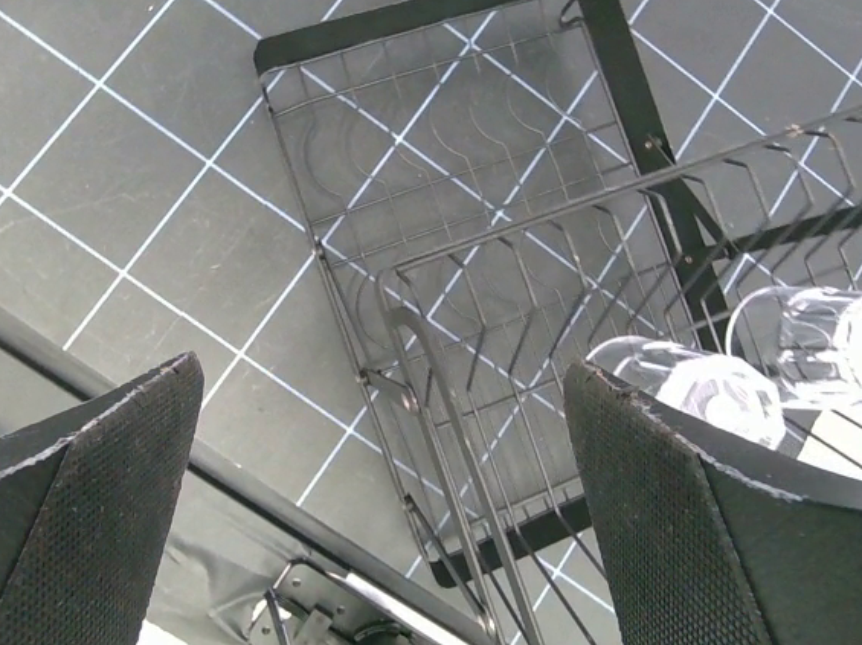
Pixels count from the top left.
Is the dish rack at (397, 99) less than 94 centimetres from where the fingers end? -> yes
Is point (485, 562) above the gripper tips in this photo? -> no
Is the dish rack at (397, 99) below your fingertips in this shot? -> no
